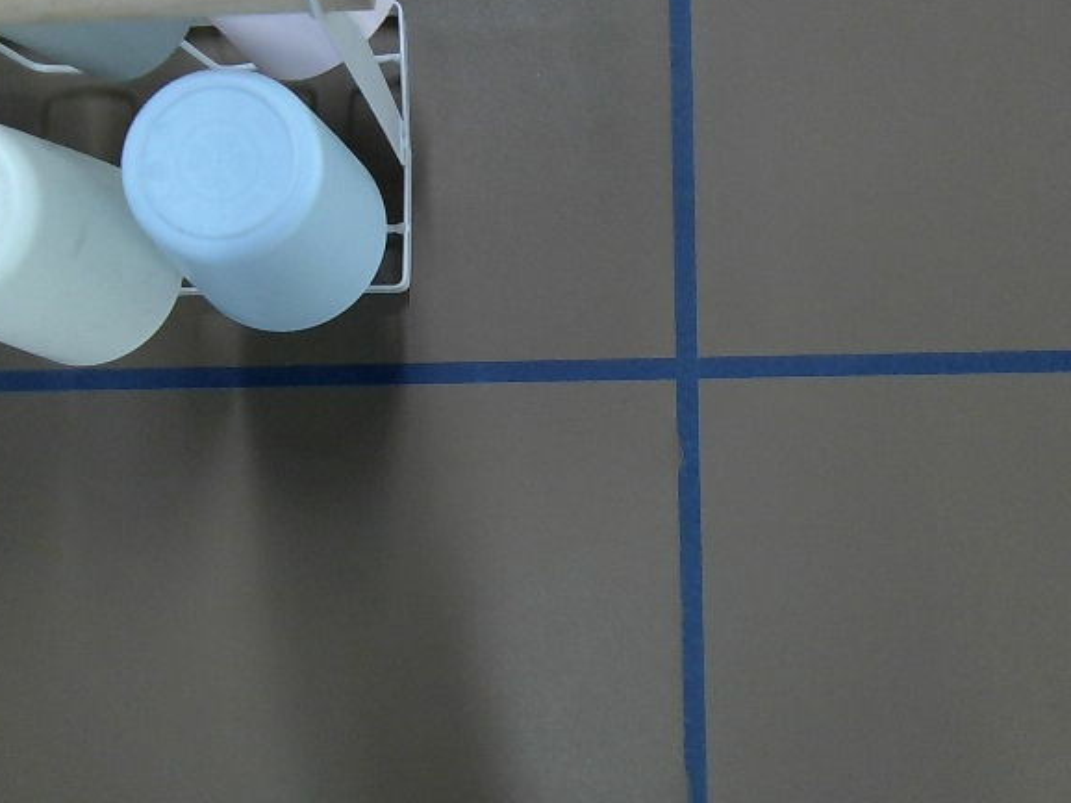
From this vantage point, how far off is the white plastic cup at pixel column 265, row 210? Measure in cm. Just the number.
23.7
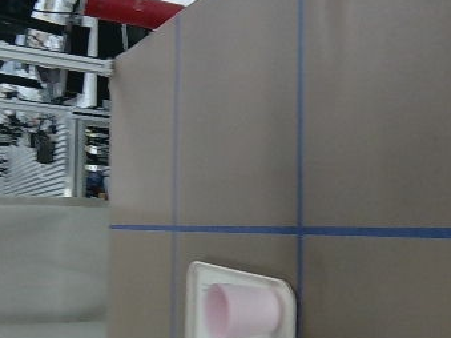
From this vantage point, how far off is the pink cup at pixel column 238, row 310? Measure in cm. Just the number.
75.6
